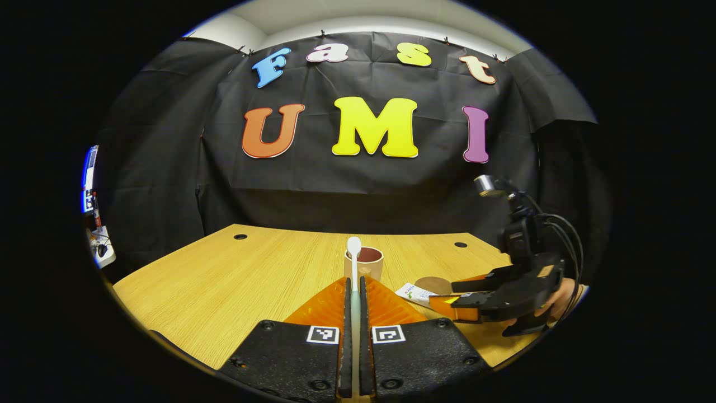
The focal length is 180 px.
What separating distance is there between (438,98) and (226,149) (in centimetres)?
96.5

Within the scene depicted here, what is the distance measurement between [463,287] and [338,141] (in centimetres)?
63.7

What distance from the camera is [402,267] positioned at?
16.35 inches

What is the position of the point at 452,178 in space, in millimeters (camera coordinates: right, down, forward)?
(386, -124, 632)

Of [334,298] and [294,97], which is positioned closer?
[334,298]

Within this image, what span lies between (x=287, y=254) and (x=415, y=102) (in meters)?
0.79

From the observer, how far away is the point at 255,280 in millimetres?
310

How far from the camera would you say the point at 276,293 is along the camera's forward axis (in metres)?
0.28

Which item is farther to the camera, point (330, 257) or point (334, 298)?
point (330, 257)

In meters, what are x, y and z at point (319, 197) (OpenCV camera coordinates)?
(-0.137, -0.033, 0.654)

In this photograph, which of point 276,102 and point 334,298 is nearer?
point 334,298

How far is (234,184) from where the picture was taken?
2.078ft

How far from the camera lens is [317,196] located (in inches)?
25.72

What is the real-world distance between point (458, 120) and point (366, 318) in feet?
2.64

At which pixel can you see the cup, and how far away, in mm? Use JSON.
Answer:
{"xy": [366, 263], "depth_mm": 264}

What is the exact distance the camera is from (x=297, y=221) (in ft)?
2.22

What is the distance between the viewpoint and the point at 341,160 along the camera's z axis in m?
0.64

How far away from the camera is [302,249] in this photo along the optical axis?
49.8 centimetres
